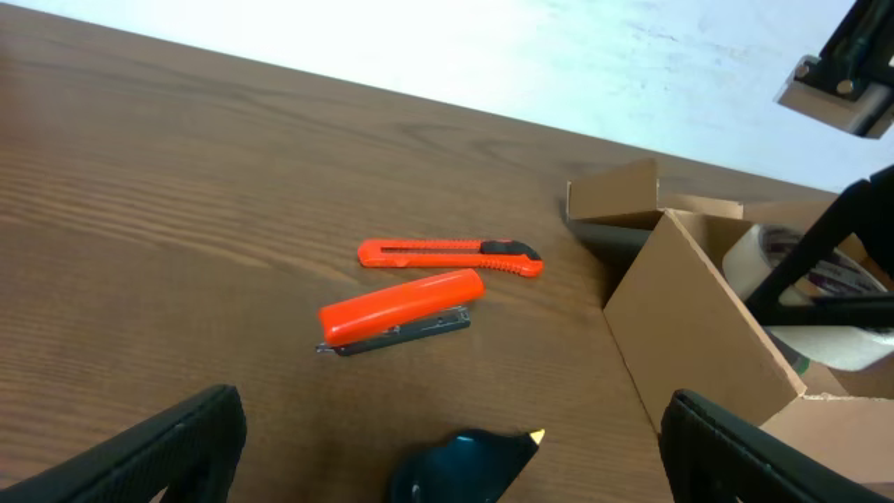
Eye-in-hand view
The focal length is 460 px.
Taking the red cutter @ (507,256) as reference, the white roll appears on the right side in the photo.
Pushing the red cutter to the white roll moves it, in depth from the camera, closer
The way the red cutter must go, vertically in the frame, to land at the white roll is down.
